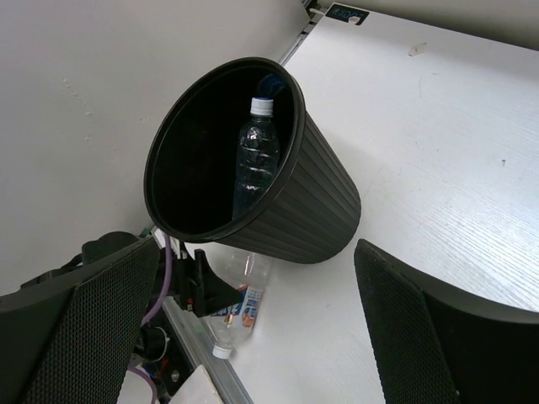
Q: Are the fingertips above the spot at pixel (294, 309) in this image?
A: yes
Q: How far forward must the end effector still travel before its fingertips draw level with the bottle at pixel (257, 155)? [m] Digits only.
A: 0.263
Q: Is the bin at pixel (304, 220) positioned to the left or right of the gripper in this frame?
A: right
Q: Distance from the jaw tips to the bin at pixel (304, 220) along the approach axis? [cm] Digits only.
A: 16.3
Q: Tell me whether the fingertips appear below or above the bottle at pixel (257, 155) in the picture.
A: below
